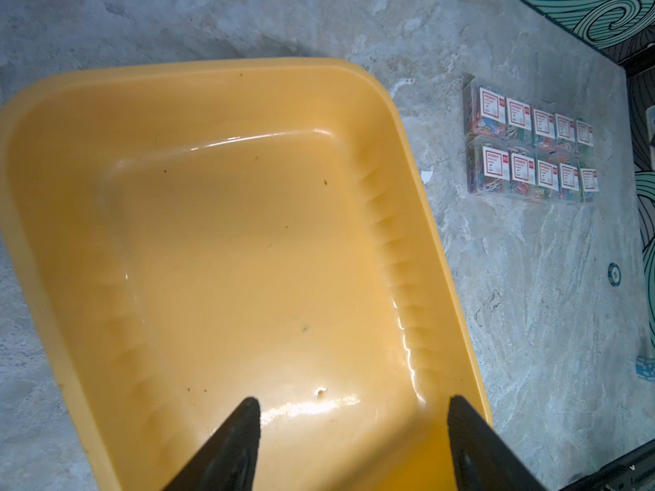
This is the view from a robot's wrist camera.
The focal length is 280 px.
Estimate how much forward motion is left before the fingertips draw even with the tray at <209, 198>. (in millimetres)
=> 161 mm
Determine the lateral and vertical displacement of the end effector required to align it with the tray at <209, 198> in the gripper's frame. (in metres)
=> left: 0.12 m, then up: 0.02 m
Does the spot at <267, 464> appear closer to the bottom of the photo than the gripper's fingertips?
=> yes
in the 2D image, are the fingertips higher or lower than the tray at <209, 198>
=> lower
